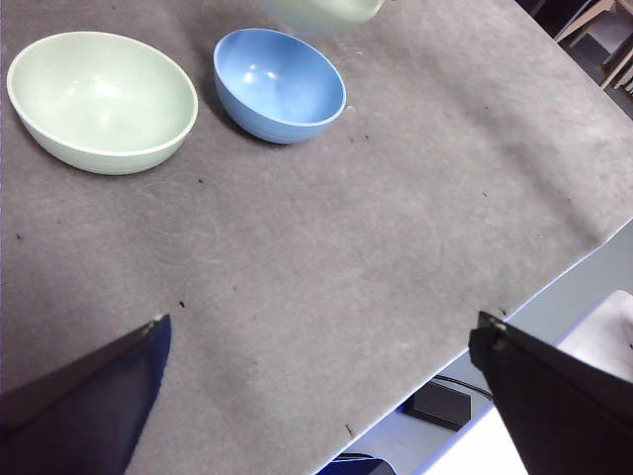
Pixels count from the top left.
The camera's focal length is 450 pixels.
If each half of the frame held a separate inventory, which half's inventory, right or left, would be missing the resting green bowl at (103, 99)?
right

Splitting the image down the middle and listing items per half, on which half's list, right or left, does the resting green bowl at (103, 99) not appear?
right

